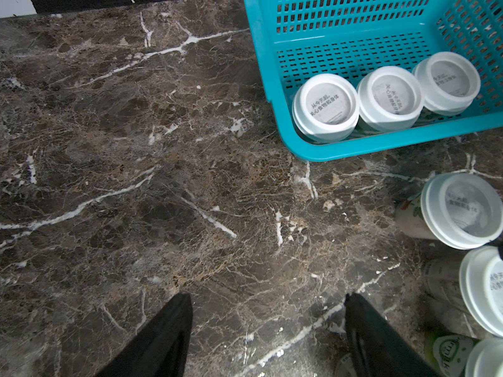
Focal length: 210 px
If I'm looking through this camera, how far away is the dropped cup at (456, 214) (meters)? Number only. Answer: 0.211
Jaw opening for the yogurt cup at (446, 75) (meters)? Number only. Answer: 0.066
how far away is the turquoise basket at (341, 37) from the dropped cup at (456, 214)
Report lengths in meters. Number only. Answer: 0.294
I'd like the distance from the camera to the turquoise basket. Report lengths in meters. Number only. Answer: 0.346
